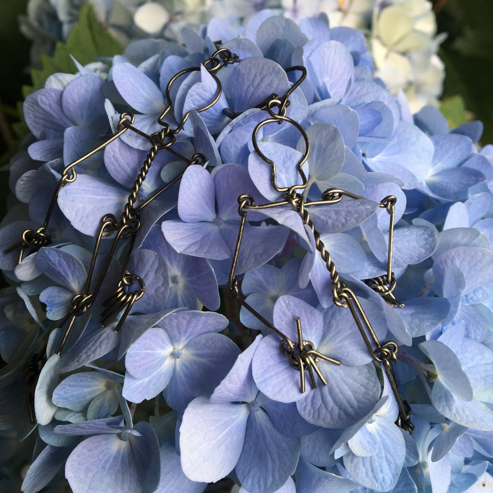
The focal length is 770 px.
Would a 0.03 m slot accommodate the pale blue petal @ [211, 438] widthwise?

Yep.

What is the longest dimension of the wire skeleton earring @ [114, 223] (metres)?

I'd say 0.084 m.

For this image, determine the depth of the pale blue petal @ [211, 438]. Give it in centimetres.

Depth: 14.3 cm.

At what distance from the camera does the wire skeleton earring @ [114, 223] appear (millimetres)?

154 mm from the camera.

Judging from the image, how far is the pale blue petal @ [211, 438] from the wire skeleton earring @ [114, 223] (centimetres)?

Close to 4.6 cm.

